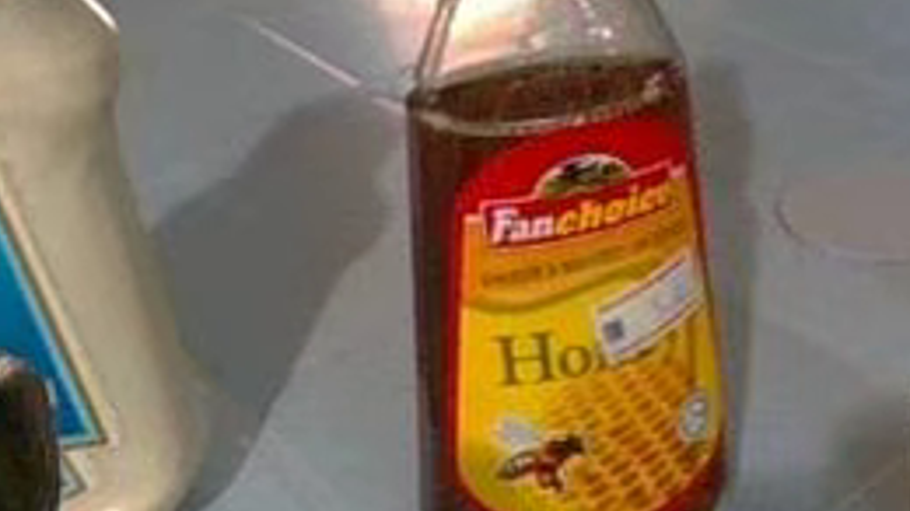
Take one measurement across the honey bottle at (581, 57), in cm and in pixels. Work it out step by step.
True size ≈ 4.1 cm
Opposite edges: (417, 64), (680, 53)
Size in pixels = sqrt((680 - 417)^2 + (64 - 53)^2) = 263 px
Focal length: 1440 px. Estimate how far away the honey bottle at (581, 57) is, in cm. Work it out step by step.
Depth = focal length * true size / size in pixels = 1440 * 4.1 / 263 = 22.4 cm
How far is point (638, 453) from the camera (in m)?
0.24
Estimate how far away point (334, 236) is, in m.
0.38
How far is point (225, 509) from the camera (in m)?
0.29
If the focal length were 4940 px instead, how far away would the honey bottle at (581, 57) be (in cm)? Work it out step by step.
Depth = focal length * true size / size in pixels = 4940 * 4.1 / 263 = 77.0 cm
